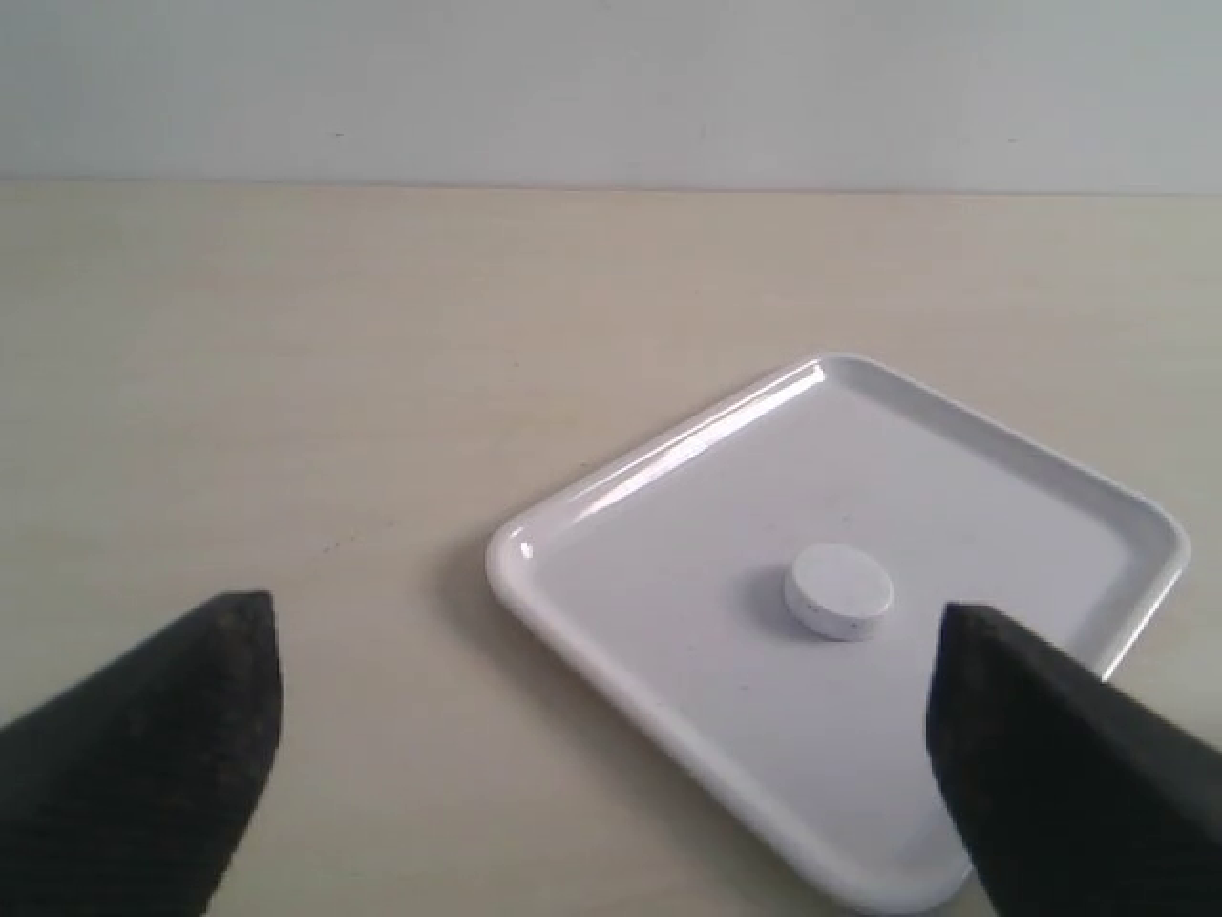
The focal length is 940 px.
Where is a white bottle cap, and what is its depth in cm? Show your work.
Position in the image: (837, 591)
Edges: (792, 563), (882, 618)
Span in the image = √((882 - 792)² + (618 - 563)²) = 105 px
Physical span ≈ 3.8 cm
Distance from the camera = focal length · physical span / span in the image = 940 · 3.8 / 105 = 34.0 cm
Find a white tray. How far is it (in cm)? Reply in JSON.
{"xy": [646, 572], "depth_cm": 37.5}
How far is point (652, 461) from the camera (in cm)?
42.5
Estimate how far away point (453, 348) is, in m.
0.500
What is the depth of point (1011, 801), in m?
0.101
